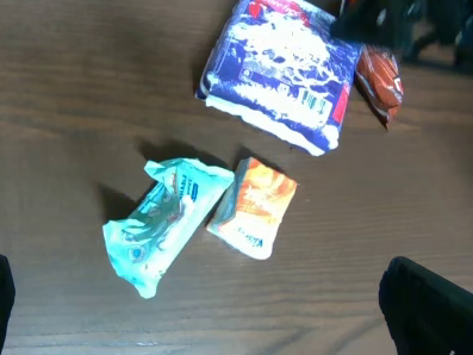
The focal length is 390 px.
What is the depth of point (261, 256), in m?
0.321
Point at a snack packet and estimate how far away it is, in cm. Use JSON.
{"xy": [246, 222], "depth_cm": 31.8}
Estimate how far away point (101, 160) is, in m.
0.339
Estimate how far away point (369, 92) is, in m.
0.394
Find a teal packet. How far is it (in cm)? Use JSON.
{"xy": [148, 237], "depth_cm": 29.5}
